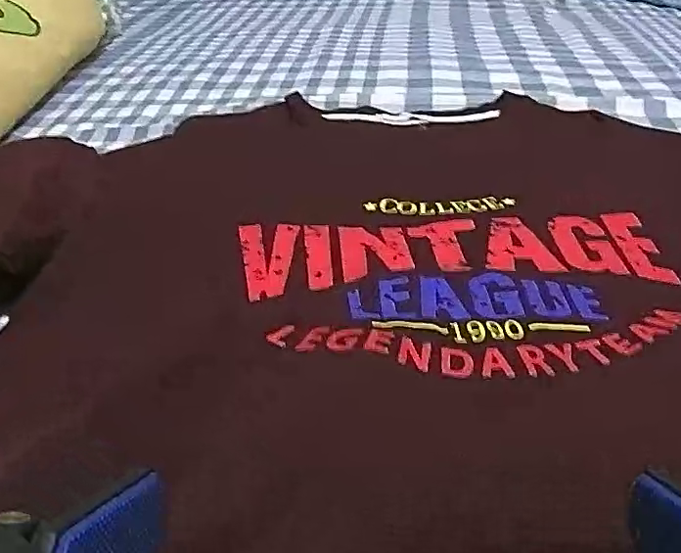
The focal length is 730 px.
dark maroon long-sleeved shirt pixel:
(x=392, y=405)
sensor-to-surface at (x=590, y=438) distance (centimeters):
30
